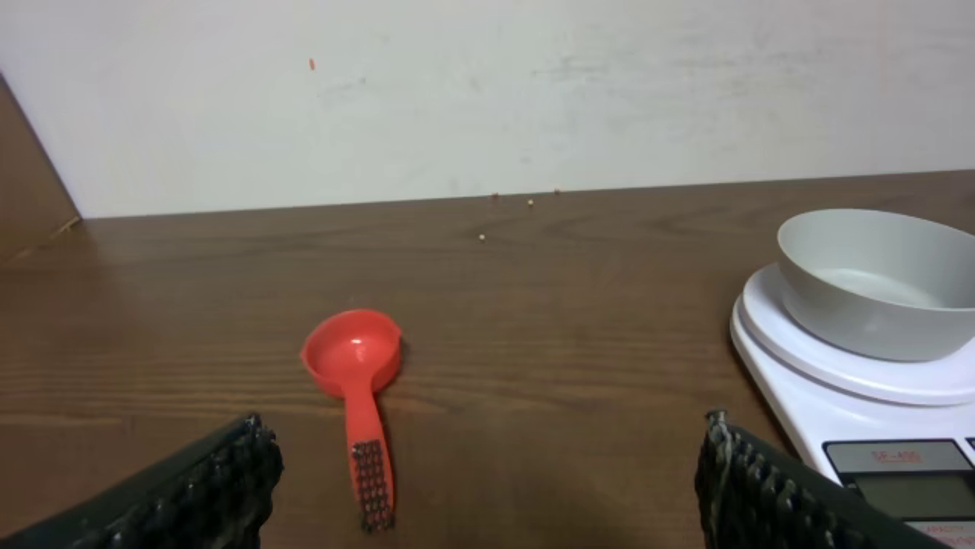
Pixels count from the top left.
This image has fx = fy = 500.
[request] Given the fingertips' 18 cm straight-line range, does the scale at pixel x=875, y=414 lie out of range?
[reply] yes
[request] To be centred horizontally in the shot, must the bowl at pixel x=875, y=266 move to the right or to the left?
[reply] left
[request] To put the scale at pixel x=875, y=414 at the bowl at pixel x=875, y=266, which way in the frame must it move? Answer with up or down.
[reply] up
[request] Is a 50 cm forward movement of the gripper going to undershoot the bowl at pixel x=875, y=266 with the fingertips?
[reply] no
